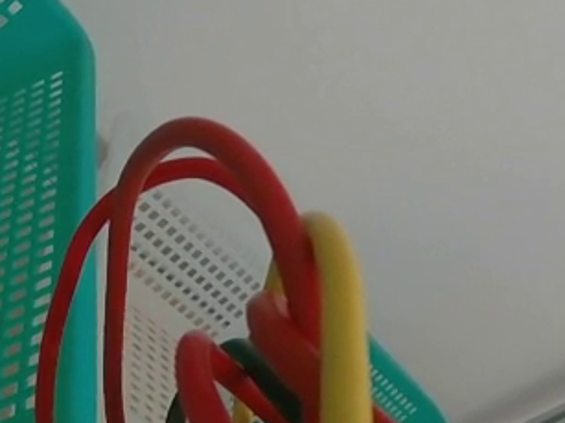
Input: is point (271, 39) nearer to camera compared to point (78, 188)
[A] No [B] Yes
Output: A
Input: is point (545, 225) nearer to camera compared to point (80, 98)
[A] No [B] Yes
Output: A
Input: is point (477, 228) nearer to camera compared to point (138, 219)
[A] Yes [B] No
Output: B
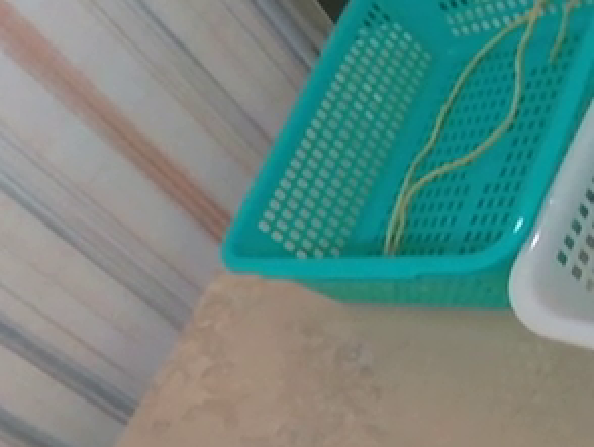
Input: is point (388, 174) nearer to camera compared to point (188, 53)
[A] Yes [B] No
Output: A
Input: is point (138, 350) nearer to camera compared to point (538, 140)
[A] Yes [B] No
Output: B
Input: is point (586, 403) nearer to camera compared to point (485, 104)
[A] Yes [B] No
Output: A
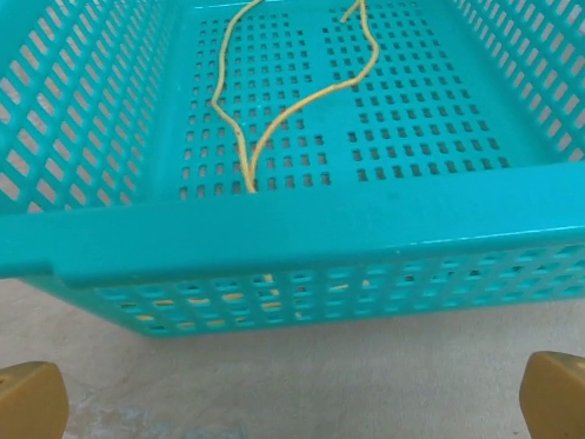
Input: is point (527, 273) nearer to camera compared to point (77, 399)
[A] No [B] Yes
Output: B
Input: is point (277, 170) nearer to camera compared to point (244, 365)
[A] Yes [B] No
Output: B
Input: is point (389, 100) nearer to camera compared to point (533, 406)
[A] Yes [B] No
Output: B
